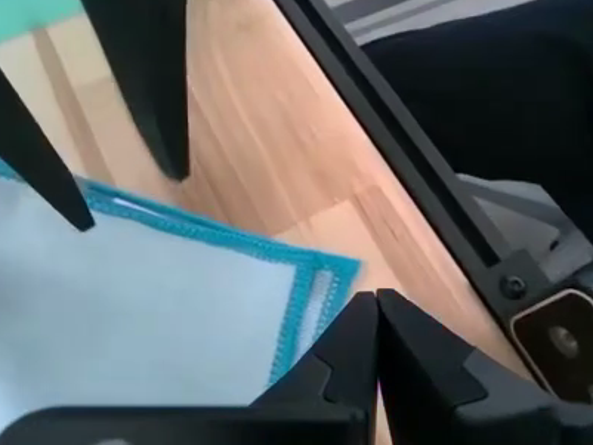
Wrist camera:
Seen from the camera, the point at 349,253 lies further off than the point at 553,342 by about 4.3 centimeters.
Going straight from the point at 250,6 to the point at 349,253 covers 13.0 centimeters.
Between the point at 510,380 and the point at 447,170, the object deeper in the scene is the point at 447,170.
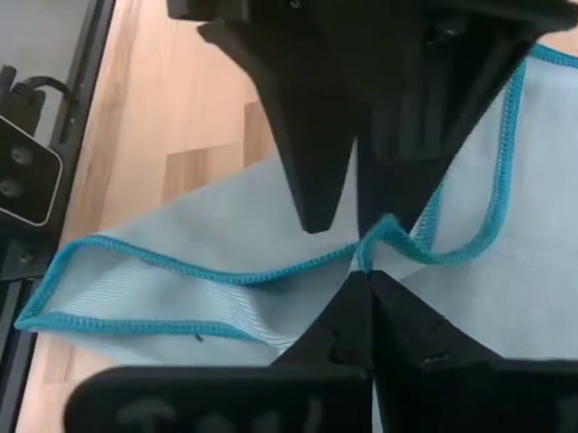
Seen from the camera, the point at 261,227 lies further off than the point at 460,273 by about 2.7 centimeters.
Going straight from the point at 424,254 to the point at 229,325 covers 8.4 centimeters.
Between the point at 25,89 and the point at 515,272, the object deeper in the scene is the point at 25,89.
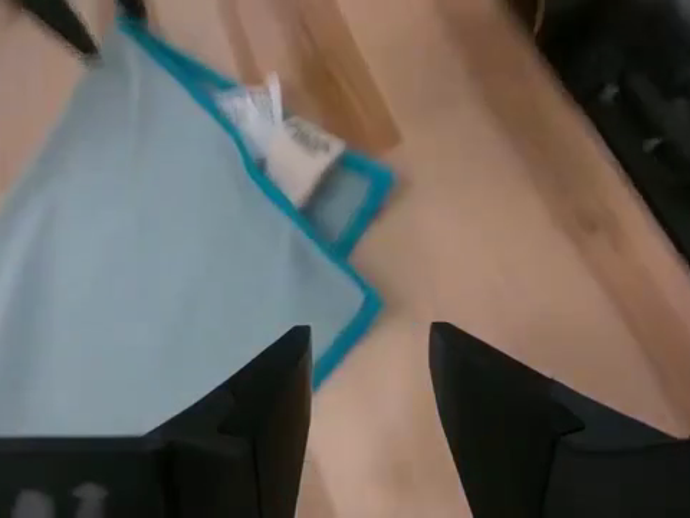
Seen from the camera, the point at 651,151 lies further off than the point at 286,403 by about 7.1 centimeters.
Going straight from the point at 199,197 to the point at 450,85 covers 11.6 centimeters.
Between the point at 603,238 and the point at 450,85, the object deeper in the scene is the point at 450,85.
